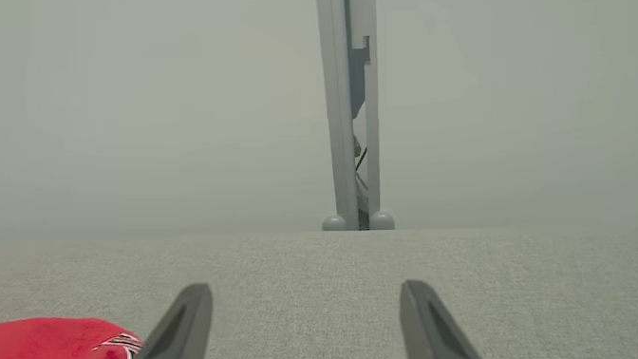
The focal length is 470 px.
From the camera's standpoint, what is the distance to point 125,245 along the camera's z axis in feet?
1.57

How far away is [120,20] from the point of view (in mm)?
681

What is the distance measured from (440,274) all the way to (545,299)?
0.08 meters

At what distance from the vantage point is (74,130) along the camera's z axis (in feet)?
2.42

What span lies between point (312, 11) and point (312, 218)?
301 mm

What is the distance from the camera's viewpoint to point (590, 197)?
69.7 centimetres

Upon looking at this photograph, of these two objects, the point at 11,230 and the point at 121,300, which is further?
the point at 11,230

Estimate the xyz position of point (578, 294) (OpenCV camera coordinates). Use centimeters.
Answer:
(18.6, 8.3, 33.3)

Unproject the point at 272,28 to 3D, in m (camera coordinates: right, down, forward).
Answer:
(-0.066, -0.202, 0.671)

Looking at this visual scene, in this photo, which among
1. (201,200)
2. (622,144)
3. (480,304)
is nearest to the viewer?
(480,304)

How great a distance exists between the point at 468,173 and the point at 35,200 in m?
0.72

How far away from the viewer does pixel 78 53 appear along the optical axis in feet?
2.29

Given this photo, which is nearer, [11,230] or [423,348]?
[423,348]

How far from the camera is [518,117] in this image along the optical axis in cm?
67.3

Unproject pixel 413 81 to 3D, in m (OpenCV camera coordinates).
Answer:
(0.128, -0.132, 0.678)

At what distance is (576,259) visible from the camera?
376 millimetres

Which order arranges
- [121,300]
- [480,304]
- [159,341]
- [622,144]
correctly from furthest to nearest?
[622,144], [121,300], [480,304], [159,341]

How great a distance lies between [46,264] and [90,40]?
37.5cm

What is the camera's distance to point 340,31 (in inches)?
26.40

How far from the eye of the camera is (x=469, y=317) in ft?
1.03

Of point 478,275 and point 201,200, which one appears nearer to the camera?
point 478,275

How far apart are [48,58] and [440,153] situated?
592mm

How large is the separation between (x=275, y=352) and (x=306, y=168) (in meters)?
0.46
